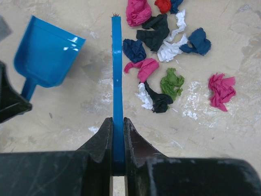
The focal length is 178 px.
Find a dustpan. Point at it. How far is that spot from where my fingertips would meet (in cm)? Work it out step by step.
Where the fingertips would meet: at (118, 131), depth ≈ 14.8 cm
Dustpan: at (48, 50), depth ≈ 33.6 cm
Ahead = object depth − fingertip depth = 33.6 − 14.8 = 18.8 cm
Right of the fingertips ≈ -13.5 cm
Down from the fingertips ≈ -12.0 cm
Straight-line distance = √(ahead² + right² + down²) = √(18.8² + (-13.5)² + (-12.0)²) = 26.1 cm
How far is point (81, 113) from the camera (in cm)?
39.7
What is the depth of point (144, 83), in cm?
35.4
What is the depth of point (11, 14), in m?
0.444
